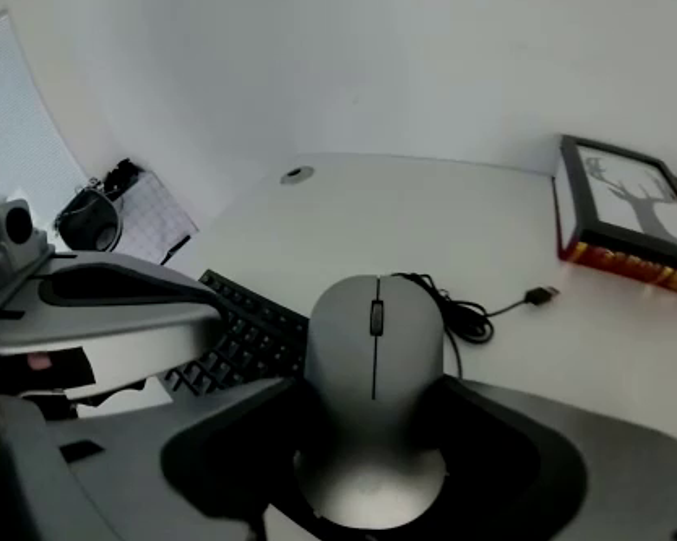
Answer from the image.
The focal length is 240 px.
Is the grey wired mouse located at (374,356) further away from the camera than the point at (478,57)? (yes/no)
no

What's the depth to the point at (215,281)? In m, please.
0.275 m

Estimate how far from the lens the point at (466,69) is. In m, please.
0.230 m

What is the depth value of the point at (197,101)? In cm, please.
56.9 cm

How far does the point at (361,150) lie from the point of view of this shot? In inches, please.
16.8 in

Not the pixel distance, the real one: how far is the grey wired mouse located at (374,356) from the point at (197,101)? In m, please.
0.807 m

